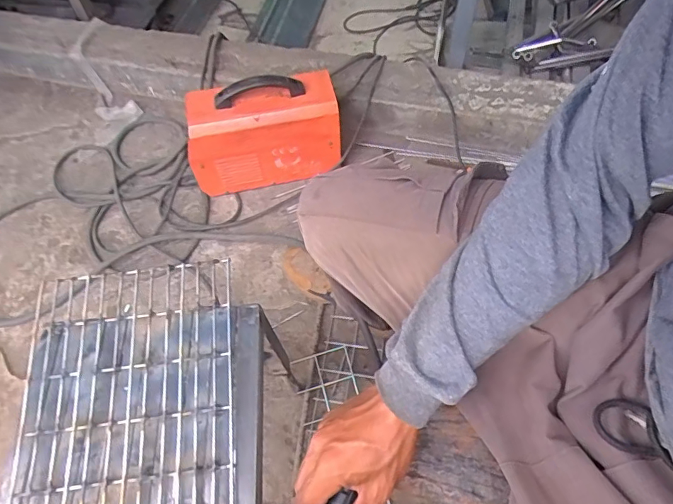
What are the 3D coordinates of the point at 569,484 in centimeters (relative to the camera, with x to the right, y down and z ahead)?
(17.5, 17.4, 35.5)

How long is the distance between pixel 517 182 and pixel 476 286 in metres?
0.086

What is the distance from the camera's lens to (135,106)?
1203mm

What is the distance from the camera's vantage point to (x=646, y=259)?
14.13 inches

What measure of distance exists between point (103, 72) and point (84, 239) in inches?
17.88

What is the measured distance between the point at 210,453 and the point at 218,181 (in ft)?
2.308

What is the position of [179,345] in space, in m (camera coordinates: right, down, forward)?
(-0.173, 0.103, 0.519)

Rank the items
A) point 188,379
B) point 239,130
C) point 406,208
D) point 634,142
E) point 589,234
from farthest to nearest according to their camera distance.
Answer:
point 239,130 > point 188,379 > point 406,208 > point 589,234 > point 634,142

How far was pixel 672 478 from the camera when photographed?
339 millimetres

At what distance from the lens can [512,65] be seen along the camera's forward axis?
1.371 metres

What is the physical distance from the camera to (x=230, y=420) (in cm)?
48.1

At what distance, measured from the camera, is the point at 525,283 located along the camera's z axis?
35.8cm

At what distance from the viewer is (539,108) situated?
41.65 inches

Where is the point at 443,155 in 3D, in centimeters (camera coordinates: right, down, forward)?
(25.5, -23.1, 113.0)

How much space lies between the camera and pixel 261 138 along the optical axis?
982 mm

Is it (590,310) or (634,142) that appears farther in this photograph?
(590,310)

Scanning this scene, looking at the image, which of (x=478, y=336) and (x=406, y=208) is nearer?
(x=478, y=336)

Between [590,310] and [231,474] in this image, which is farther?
[231,474]

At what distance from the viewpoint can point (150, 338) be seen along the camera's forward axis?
0.533 m

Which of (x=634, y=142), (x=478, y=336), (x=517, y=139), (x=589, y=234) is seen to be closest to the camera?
(x=634, y=142)

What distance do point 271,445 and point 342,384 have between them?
164 mm

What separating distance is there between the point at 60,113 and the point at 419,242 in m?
1.204

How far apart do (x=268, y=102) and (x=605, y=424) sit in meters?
0.821
